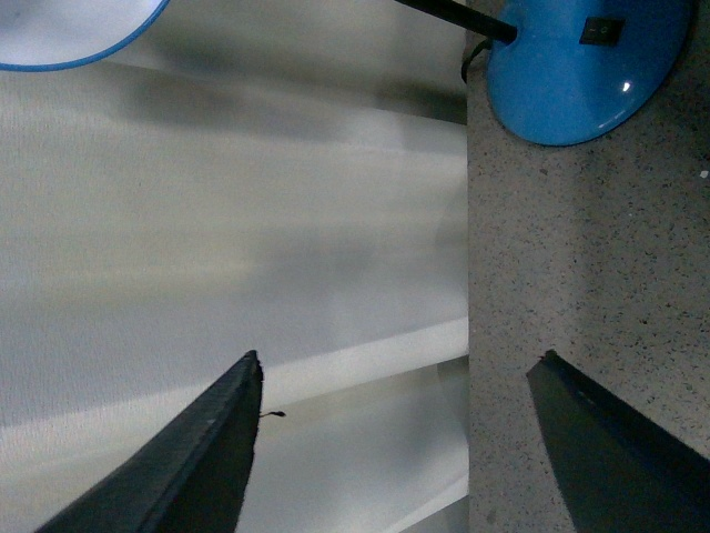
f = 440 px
what is distance of the point at <341, 282> to the camera
(in cm) No need to be exact. Spell it out. thirty-four centimetres
From where this photo was taken, how far away is the point at <297, 126>? (in cm) No need to be exact. Spell it out. thirty centimetres
Which of these two is further from the camera: the point at <579, 255>, the point at <113, 324>? the point at <579, 255>
i need the depth for the point at <357, 338>
(in cm) No need to be exact. Spell it out. thirty-three centimetres
How far into the scene is the point at <279, 50>, counting from the camera? (in cm) No need to be exact. Spell it out. thirty-two centimetres
